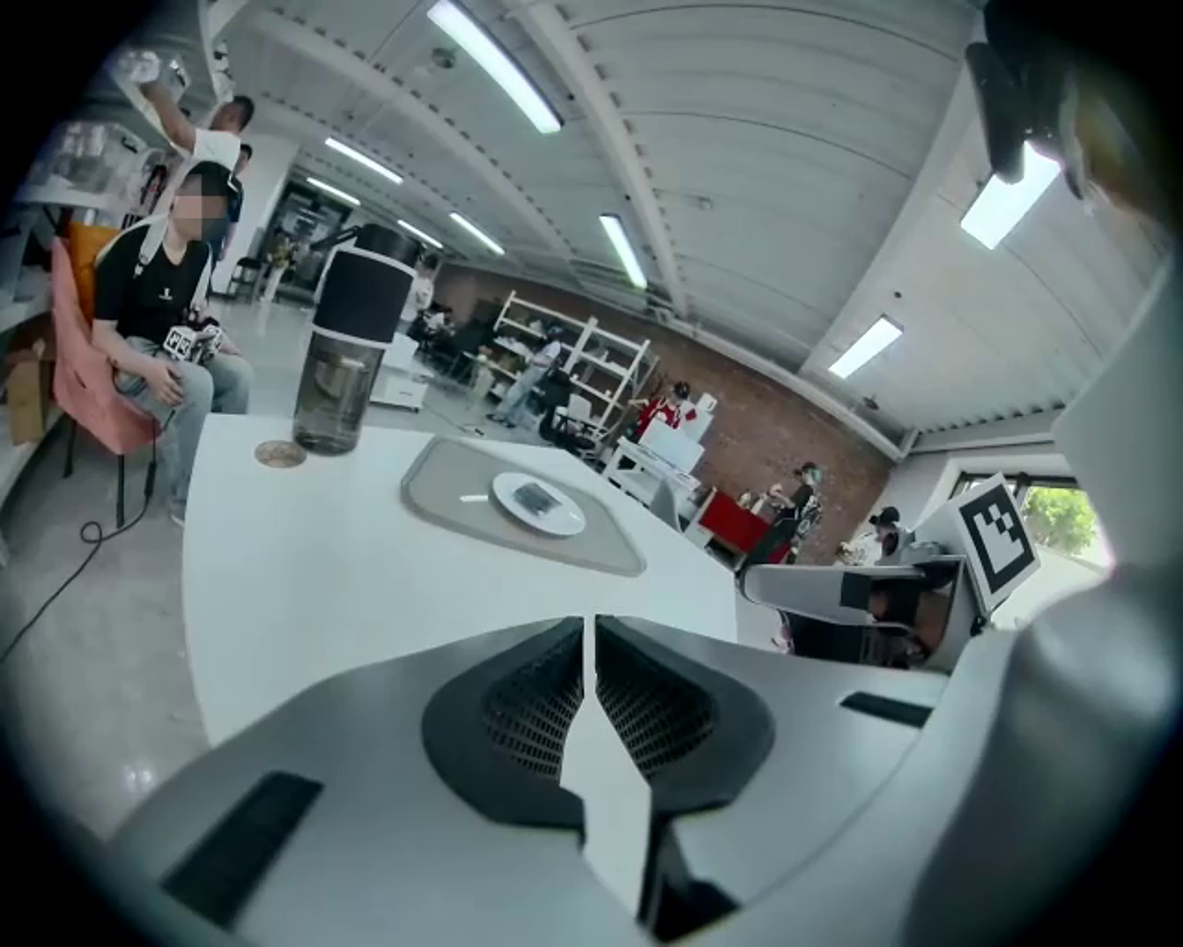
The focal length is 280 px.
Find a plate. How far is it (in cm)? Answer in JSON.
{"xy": [564, 518], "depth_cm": 43.0}
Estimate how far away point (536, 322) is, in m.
4.532
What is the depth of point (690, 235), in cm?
221.8
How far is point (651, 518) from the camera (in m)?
0.704
